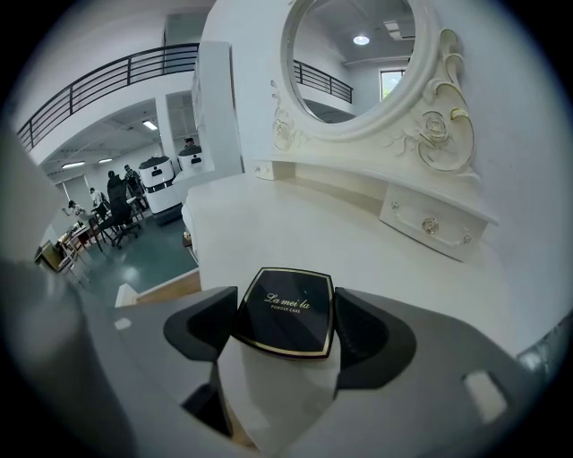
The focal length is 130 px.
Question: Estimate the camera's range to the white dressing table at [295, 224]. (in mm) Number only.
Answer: 249

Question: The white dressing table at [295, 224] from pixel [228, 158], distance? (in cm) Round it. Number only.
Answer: 111

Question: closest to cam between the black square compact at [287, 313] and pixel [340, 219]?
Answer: black square compact at [287, 313]

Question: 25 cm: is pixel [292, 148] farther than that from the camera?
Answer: yes

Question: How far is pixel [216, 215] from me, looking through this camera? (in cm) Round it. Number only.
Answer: 31

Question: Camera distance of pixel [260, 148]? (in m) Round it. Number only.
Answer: 0.75

